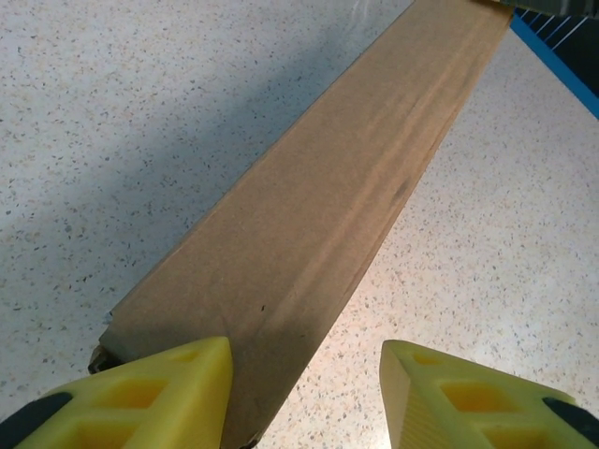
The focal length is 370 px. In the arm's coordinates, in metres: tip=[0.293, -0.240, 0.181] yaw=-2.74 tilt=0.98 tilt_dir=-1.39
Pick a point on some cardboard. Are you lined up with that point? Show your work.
Cardboard: pixel (267, 271)
Going straight down, the gripper lands at: (294, 361)
Gap right in the picture ≈ -0.009 m
Gap up in the picture ≈ 0.025 m
Picture right, in the arm's axes = (cos(yaw), sin(yaw)) = (cos(-2.74), sin(-2.74)) = (-0.920, -0.391)
Picture up, in the arm's axes = (-sin(yaw), cos(yaw)) = (0.391, -0.920)
Move = gap right × picture right + gap up × picture up = -0.009 × (-0.920, -0.391) + 0.025 × (0.391, -0.920) = (0.018, -0.019) m
Target = tip + move = (0.293, -0.240) + (0.018, -0.019) = (0.311, -0.259) m
Distance to move = √(0.018² + (-0.019)²) = 0.026 m
Lined up (within 0.02 m)? 0.026 ≥ 0.02, so no
